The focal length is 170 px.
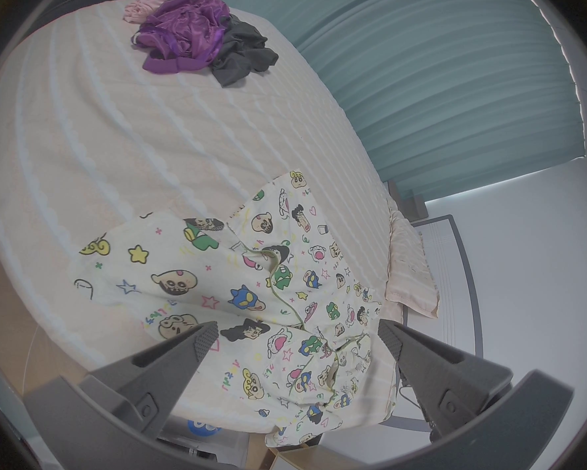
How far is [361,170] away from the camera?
862mm

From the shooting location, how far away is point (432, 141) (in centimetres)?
105.9

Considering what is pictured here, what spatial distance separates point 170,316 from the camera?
15.7 centimetres

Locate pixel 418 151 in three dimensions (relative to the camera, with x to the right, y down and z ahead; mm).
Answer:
(1074, -728, 1178)

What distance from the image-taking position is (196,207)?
221mm

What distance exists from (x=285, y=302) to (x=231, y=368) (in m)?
0.138

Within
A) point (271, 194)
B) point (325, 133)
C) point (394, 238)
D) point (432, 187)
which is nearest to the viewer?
point (271, 194)

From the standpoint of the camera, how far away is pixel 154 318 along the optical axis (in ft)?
0.477

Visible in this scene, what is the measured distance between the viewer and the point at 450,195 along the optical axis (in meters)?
1.280

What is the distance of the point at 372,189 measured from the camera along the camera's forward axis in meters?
0.915

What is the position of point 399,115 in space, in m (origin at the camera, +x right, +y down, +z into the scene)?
(0.822, -0.947, 1.034)

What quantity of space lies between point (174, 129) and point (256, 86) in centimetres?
31.2

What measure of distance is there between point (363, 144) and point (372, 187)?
664mm

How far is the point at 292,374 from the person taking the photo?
0.253 meters

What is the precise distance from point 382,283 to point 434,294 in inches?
17.46

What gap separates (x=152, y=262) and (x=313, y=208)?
341 mm

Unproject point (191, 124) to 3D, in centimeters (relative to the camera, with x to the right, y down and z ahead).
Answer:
(-17.4, -18.9, 23.6)

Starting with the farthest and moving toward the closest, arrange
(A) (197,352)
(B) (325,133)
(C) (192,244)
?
(B) (325,133) → (C) (192,244) → (A) (197,352)

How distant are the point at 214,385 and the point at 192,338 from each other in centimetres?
19.6

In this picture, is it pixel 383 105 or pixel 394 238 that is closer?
pixel 394 238

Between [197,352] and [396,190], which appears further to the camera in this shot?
[396,190]

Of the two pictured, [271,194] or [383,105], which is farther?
[383,105]

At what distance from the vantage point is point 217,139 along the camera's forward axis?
0.884ft
